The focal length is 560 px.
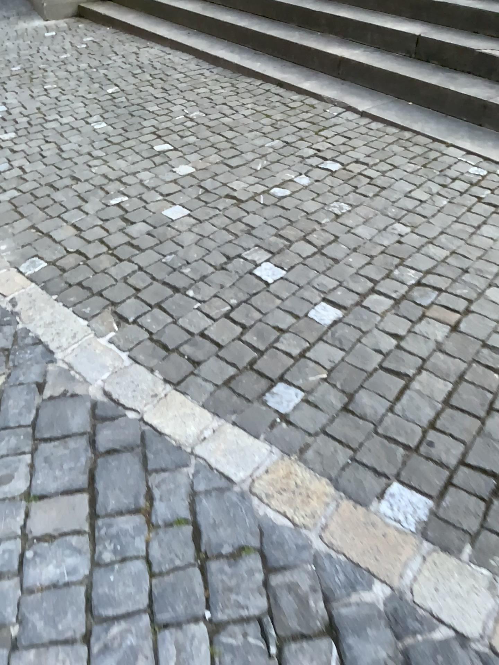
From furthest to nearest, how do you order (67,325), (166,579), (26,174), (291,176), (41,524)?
1. (26,174)
2. (291,176)
3. (67,325)
4. (41,524)
5. (166,579)

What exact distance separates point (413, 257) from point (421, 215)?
1.15 ft

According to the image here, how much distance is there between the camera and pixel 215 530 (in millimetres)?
1380

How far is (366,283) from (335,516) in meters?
1.00

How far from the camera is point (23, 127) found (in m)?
3.67

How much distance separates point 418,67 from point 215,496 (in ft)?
10.6

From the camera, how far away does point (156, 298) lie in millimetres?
2109

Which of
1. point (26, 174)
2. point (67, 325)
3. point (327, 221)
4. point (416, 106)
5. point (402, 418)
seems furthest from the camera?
point (416, 106)

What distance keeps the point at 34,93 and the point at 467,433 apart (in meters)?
4.06

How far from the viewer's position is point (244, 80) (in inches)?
164

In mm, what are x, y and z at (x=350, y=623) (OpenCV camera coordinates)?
(222, 646, 1205)

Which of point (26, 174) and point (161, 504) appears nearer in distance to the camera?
point (161, 504)

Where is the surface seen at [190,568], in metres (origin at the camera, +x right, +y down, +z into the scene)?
(-0.14, 0.57, 1.31)

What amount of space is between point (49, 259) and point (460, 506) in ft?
6.10

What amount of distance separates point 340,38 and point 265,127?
1273 millimetres

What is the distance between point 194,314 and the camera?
2.03m

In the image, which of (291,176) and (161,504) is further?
(291,176)

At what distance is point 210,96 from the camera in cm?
395

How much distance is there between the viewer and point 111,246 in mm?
2420

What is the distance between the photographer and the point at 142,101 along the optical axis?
12.9ft

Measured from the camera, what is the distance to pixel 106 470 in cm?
153

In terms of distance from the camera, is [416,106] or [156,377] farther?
[416,106]

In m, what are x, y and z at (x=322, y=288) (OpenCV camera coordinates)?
(0.28, -0.14, 2.12)
